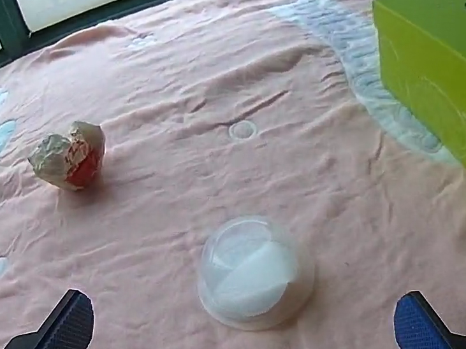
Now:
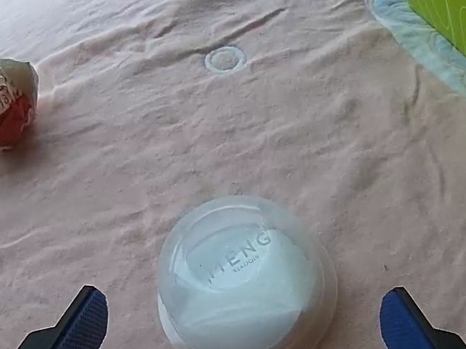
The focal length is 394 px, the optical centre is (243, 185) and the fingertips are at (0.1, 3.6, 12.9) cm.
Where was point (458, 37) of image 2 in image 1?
[415, 107]
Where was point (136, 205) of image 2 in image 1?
[182, 227]
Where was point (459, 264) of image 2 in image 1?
[399, 262]
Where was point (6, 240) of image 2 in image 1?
[83, 251]
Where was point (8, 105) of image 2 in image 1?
[85, 156]
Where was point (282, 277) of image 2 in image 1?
[278, 265]
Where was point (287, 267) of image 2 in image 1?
[281, 259]
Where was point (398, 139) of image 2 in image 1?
[361, 184]
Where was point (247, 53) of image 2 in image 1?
[259, 125]
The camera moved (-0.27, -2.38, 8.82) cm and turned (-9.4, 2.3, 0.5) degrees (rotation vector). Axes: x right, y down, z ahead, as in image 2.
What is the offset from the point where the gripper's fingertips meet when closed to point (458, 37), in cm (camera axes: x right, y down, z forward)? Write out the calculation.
In image 1: (415, 107)
Lens distortion: too large to triangulate
Estimated depth ≈ 20.9 cm
Right of the camera ≈ 13.5 cm
Down from the camera ≈ -9.3 cm
From the fingertips = (right, down, depth) − fingertips = (13.5, -9.3, 20.9) − (0.1, 3.6, 12.9) = (13.4, -12.9, 8.0) cm
Between the fingers? no
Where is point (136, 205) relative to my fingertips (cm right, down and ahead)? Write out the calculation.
In image 1: (182, 227)
Lens distortion: small
Without the rotation = (182, 227) rotated by (9.4, -2.3, -0.5) degrees = (166, 163)
Disparity in y = 163 − 205 = -42 px
Pixels from centre = 163 − 185 = -22 px
Depth = (focal length × move down − pixels from centre × move ahead) / disparity = (394 × (-2.38) − (-22) × 8.82) / (-42) = (-937.72 − (-194.04)) / (-42) = -743.68 / (-42) = 17.7 cm
Right of the camera ≈ -5.0 cm
Down from the camera ≈ 0.9 cm
From the fingertips = (right, down, depth) − fingertips = (-5.0, 0.9, 17.7) − (0.1, 3.6, 12.9) = (-5.1, -2.7, 4.8) cm
Between the fingers? no
